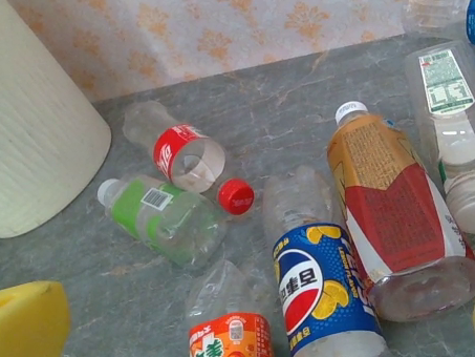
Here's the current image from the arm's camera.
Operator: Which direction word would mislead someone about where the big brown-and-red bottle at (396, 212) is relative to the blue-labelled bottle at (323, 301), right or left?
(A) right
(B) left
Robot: B
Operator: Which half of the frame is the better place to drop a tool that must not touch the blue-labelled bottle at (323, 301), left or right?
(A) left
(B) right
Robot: A
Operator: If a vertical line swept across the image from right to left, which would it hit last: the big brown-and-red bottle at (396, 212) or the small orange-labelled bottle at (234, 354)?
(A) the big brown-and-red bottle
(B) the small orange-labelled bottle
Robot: B
